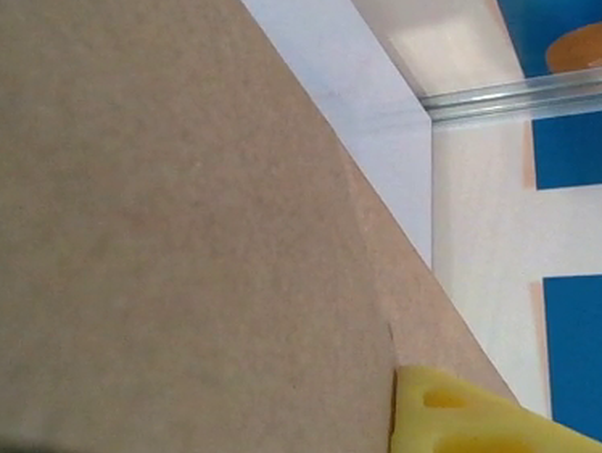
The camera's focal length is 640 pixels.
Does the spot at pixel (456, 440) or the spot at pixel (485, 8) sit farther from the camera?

The spot at pixel (485, 8)

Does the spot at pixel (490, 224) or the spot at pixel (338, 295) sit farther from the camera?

The spot at pixel (490, 224)

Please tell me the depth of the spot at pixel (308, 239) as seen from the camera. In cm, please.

7.3 cm

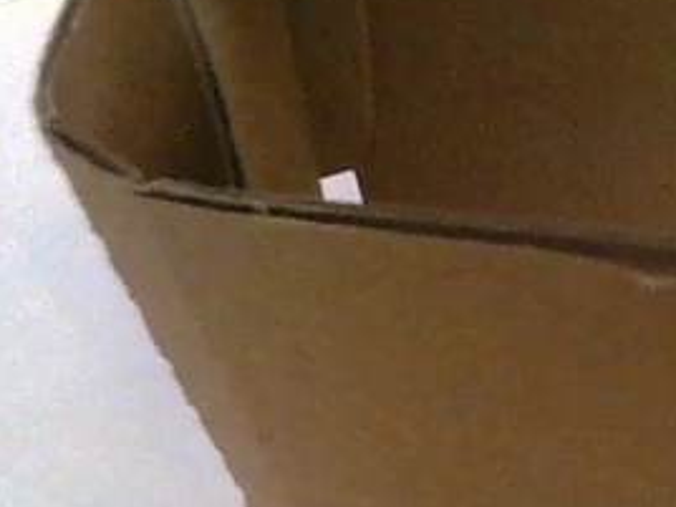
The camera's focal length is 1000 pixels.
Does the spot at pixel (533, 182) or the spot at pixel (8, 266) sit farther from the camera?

The spot at pixel (8, 266)

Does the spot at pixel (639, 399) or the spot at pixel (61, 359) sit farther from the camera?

The spot at pixel (61, 359)

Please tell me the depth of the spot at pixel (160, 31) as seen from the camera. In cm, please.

8.2 cm

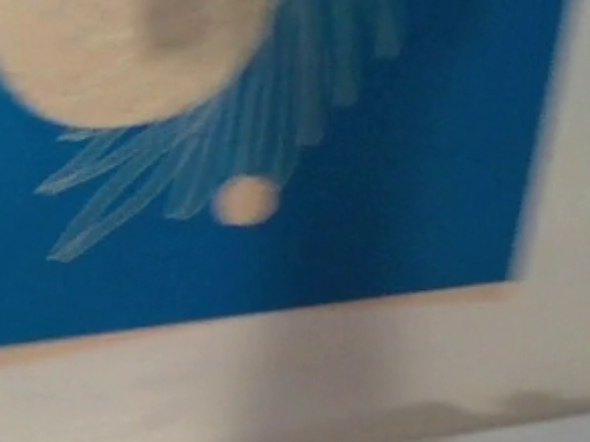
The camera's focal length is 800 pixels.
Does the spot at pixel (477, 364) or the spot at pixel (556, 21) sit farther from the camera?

The spot at pixel (477, 364)

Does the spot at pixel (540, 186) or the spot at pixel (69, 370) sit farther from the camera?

The spot at pixel (540, 186)

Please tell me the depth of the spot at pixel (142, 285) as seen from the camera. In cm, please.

53.0 cm

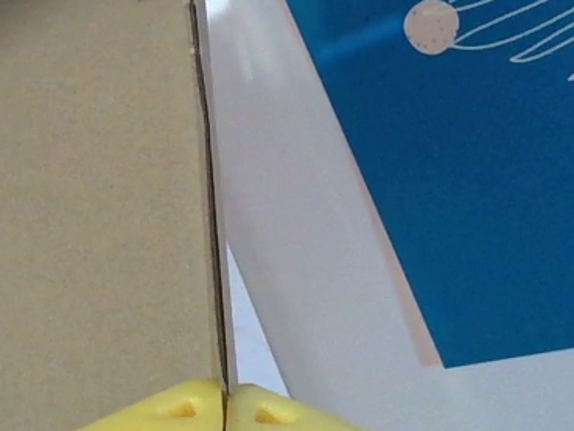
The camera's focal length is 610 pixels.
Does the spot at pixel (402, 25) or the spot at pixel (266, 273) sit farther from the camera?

The spot at pixel (266, 273)

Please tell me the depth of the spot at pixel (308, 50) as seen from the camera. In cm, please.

45.3 cm

